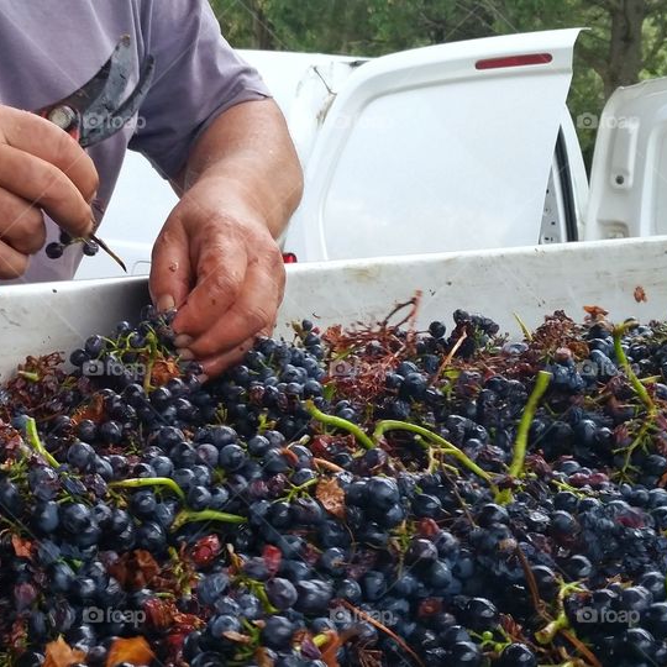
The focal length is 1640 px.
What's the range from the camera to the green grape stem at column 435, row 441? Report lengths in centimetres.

~88.2 centimetres

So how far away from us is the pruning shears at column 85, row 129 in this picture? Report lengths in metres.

~0.997 metres

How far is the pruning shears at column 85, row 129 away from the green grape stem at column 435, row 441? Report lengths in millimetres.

~287 millimetres

